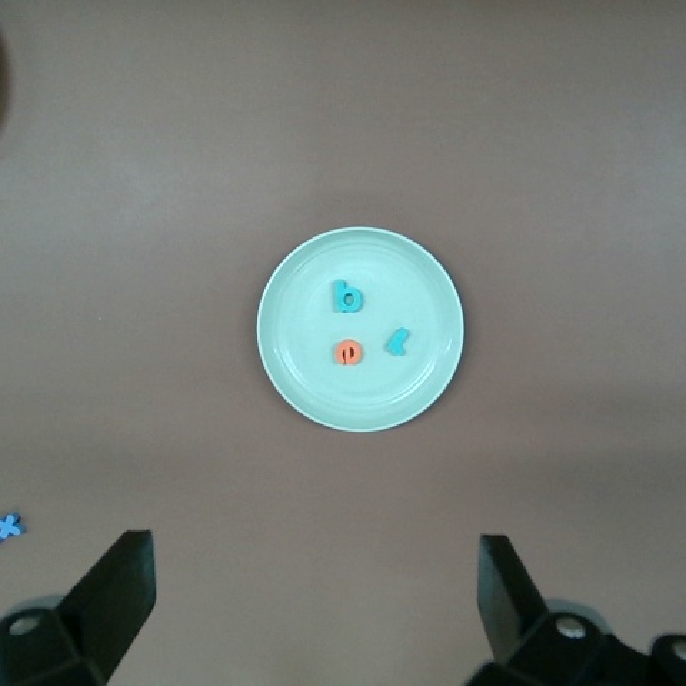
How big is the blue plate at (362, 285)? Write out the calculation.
Actual size ≈ 19.8 cm
Edges: (257, 329), (463, 329)
Size in pixels = 463 - 257 = 206 px
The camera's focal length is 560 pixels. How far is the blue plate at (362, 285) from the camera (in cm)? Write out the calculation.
Depth = focal length × actual size / size in pixels = 560 × 19.8 / 206 = 53.8 cm
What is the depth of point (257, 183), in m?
0.54
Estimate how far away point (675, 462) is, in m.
0.55
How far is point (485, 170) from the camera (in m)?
0.53
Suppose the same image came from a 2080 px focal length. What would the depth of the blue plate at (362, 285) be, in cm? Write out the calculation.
Depth = focal length × actual size / size in pixels = 2080 × 19.8 / 206 = 199.9 cm
